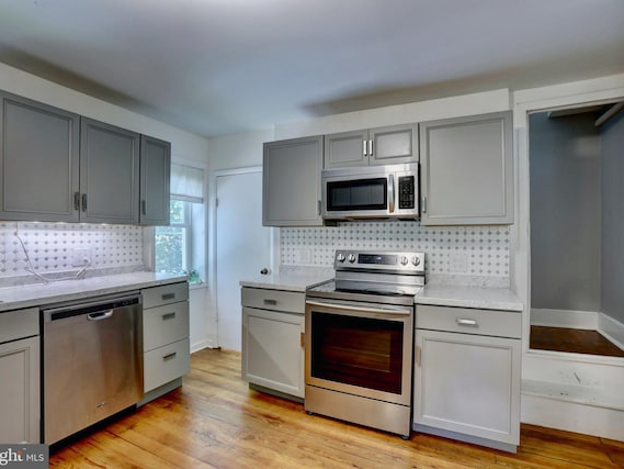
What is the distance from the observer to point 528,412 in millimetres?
2235

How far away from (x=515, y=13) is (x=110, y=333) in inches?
119

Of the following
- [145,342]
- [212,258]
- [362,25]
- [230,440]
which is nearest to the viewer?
[362,25]

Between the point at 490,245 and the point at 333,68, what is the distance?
172 centimetres

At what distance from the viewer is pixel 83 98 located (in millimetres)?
2694

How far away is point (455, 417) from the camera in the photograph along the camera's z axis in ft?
6.55

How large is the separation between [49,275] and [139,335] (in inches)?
31.7

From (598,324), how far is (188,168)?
4.94m

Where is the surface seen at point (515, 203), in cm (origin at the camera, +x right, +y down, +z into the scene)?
(154, -23, 243)

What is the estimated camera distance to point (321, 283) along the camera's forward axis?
2.66 meters

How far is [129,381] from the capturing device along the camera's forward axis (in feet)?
7.79

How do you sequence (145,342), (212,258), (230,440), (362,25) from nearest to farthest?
1. (362,25)
2. (230,440)
3. (145,342)
4. (212,258)

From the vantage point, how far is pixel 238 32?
1.82 m

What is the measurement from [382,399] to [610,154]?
3.57 m

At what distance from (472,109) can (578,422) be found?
230cm

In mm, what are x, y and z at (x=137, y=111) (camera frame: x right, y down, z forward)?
(-1599, -1130, 3090)

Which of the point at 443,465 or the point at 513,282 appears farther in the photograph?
the point at 513,282

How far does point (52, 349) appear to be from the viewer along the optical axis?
76.8 inches

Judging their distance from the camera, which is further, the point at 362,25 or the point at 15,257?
the point at 15,257

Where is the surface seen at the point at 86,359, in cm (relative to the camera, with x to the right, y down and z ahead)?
(-141, 78, 211)

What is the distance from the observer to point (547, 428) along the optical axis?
85.4 inches

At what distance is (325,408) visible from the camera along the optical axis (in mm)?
2332

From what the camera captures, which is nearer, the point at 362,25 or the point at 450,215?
the point at 362,25
